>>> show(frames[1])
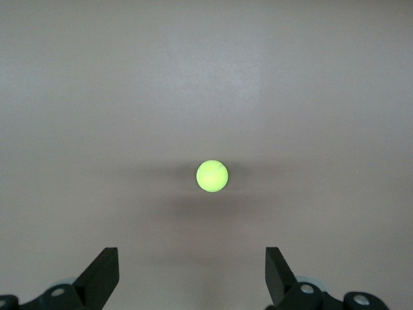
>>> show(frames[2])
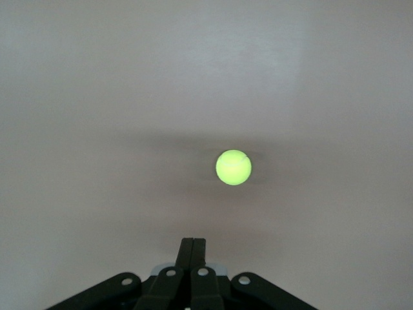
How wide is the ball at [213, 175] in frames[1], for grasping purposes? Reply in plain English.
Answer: Close to 2.5 inches.
